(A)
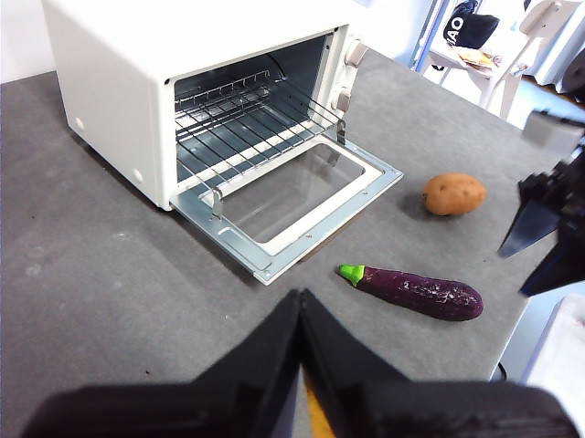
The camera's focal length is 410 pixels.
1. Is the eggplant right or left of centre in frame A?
right
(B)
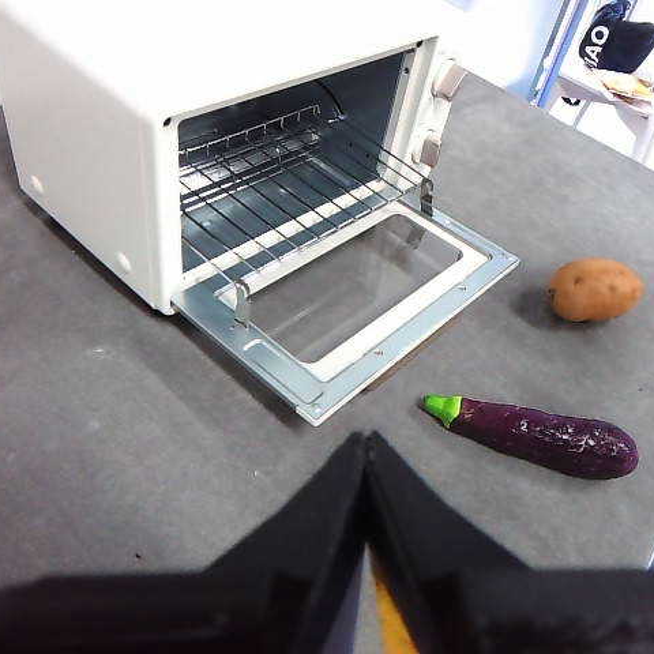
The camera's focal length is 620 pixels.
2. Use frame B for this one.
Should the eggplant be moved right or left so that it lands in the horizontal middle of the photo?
left
